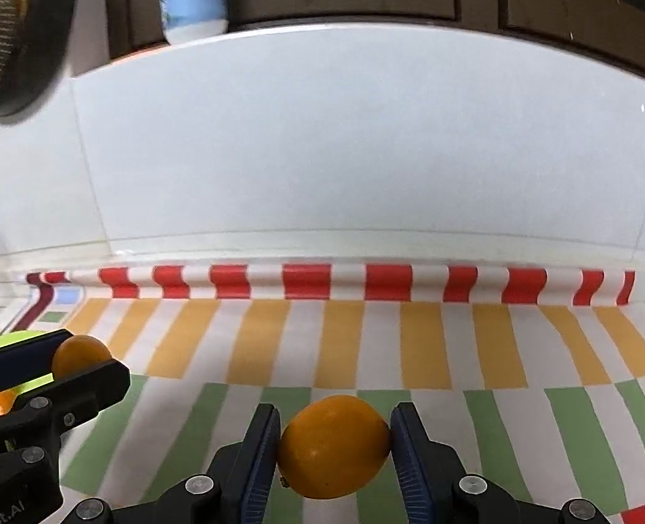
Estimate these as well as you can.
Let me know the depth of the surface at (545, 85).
In this image, the depth of the surface at (545, 85) is roughly 260 millimetres.

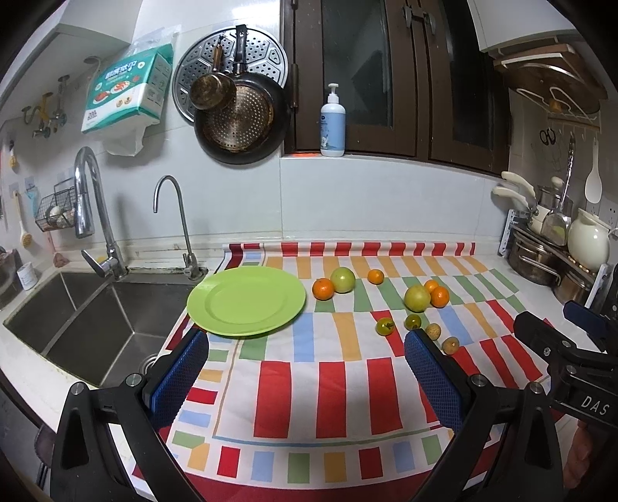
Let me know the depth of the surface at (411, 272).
In this image, the depth of the surface at (411, 272) is roughly 532 millimetres.

